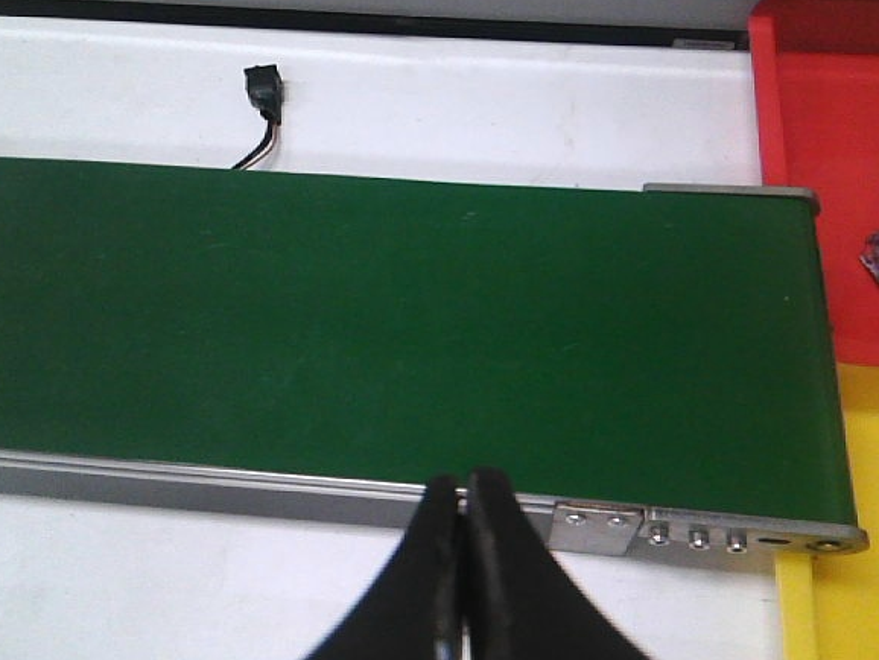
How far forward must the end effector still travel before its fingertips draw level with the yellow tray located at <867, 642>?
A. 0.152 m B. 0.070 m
A. 0.152 m
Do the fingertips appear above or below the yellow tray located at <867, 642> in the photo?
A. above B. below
A. above
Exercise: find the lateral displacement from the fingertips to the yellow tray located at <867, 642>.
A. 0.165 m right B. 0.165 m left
A. 0.165 m right
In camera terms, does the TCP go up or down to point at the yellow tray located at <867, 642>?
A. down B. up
A. down
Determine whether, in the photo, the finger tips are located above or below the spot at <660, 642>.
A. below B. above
B. above
